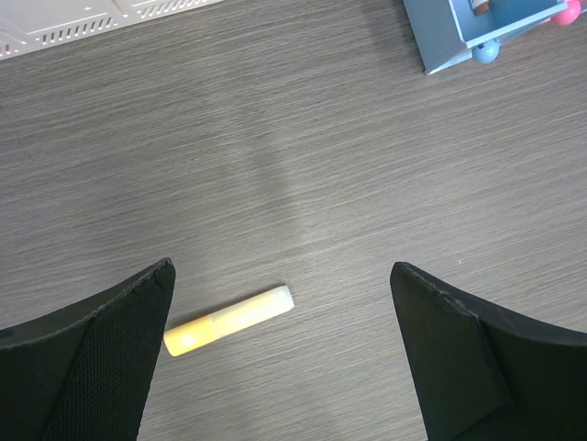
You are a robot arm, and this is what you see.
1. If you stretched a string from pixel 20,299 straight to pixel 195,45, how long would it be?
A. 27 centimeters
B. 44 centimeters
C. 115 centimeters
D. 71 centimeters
A.
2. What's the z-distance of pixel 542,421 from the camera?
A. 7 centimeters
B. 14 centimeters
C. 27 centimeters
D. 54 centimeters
A.
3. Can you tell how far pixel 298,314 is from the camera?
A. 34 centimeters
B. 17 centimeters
A.
